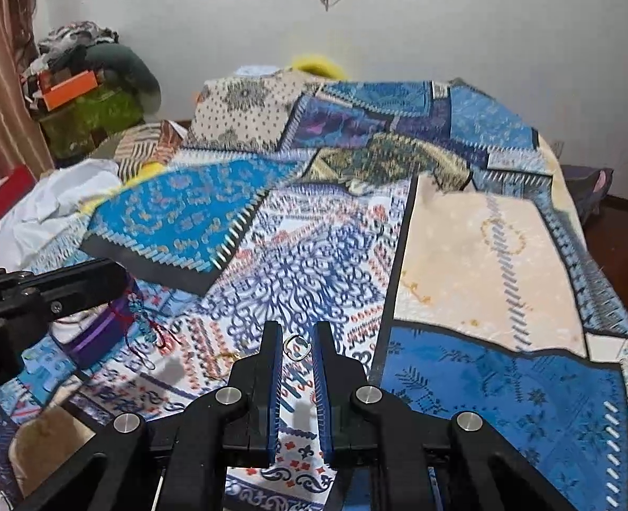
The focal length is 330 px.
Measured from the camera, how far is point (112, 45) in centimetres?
113.8

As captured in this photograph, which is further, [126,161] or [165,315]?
[126,161]

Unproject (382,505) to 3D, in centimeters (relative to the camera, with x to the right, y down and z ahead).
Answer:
(1.4, 4.6, 4.7)

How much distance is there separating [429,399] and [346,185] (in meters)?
0.272

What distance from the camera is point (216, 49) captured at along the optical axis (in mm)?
1307

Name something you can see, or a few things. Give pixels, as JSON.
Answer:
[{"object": "red-thread bracelet", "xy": [142, 325]}, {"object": "small silver ring", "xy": [297, 348]}]

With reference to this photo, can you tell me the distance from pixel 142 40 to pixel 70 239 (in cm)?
157.5

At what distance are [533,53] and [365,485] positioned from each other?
1618 millimetres

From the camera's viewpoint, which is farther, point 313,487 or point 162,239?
point 162,239

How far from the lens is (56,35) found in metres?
0.986

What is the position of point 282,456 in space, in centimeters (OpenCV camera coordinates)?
(-1.3, 9.3, 13.0)

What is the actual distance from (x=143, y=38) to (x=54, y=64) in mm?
505

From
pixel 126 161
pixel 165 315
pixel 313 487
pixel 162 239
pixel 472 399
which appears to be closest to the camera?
pixel 313 487

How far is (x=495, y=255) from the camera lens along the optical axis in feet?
0.890

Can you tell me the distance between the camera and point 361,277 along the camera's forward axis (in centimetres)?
23.3

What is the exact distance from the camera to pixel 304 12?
112.7 centimetres

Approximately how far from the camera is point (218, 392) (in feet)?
0.248

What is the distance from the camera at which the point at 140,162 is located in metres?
0.897
